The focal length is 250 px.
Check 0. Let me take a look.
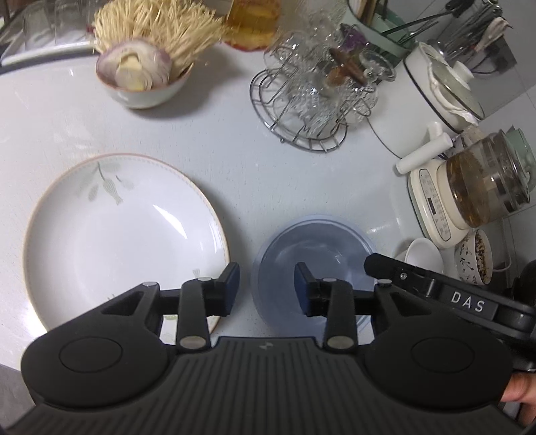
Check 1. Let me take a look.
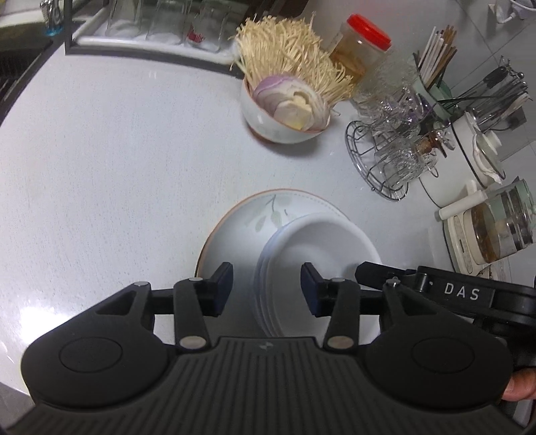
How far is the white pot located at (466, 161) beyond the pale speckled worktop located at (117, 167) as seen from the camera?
around 0.164 m

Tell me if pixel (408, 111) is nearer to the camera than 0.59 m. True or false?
true

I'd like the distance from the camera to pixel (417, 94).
around 0.346 m

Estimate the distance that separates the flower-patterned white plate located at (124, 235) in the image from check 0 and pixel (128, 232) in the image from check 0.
around 0.004 m

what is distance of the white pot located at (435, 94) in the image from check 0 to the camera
around 0.288 m

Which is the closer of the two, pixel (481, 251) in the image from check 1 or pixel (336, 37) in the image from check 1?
pixel (336, 37) in the image from check 1

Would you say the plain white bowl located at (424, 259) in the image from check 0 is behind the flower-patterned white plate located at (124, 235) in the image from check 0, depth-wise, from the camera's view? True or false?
true

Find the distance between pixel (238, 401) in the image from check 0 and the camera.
around 0.040 m

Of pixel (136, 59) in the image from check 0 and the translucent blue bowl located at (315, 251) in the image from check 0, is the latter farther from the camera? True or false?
true

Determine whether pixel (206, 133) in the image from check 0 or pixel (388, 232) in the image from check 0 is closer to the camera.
pixel (206, 133) in the image from check 0

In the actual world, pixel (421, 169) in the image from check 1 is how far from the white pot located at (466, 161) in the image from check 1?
around 0.168 m

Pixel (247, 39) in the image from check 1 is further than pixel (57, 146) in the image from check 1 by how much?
around 0.047 m

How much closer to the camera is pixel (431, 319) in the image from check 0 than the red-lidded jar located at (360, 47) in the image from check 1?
0.286 m

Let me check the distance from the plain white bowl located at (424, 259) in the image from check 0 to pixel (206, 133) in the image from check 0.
around 0.362 m

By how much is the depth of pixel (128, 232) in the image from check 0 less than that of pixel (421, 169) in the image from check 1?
0.128 m

